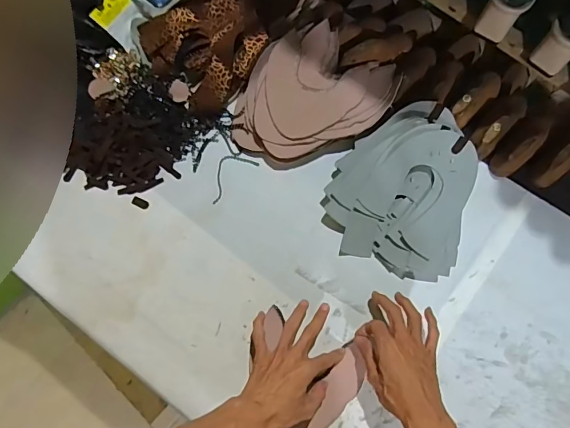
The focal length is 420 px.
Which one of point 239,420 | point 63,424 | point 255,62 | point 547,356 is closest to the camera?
point 239,420

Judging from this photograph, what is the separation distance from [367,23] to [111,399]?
4.286 feet

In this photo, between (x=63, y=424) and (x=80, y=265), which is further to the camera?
(x=63, y=424)

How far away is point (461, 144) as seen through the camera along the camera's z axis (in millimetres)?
584

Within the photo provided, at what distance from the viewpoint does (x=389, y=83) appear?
26.99 inches

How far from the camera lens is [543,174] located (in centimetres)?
63.3

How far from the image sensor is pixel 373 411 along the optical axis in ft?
1.891

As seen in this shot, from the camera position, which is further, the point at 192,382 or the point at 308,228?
the point at 308,228

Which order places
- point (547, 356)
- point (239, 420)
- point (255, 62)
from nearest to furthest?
point (239, 420), point (547, 356), point (255, 62)

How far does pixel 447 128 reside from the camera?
0.598 meters

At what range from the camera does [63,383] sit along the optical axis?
1382 mm

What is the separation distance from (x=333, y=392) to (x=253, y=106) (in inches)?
17.85

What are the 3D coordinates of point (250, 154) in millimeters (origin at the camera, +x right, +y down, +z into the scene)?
(-57, -99, 705)

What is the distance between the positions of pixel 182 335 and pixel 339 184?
1.062 feet

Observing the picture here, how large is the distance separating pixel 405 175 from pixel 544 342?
313 millimetres

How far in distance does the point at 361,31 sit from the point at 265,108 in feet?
0.706

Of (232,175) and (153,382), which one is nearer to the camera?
(153,382)

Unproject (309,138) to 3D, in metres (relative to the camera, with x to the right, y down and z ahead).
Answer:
(0.039, -0.119, 0.672)

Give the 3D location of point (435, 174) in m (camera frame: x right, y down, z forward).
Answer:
(0.214, -0.057, 0.597)

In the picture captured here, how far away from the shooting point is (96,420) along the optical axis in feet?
4.413

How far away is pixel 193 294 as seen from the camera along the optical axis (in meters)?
0.641

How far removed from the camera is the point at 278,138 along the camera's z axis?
0.676 m

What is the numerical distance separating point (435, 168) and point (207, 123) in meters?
0.374
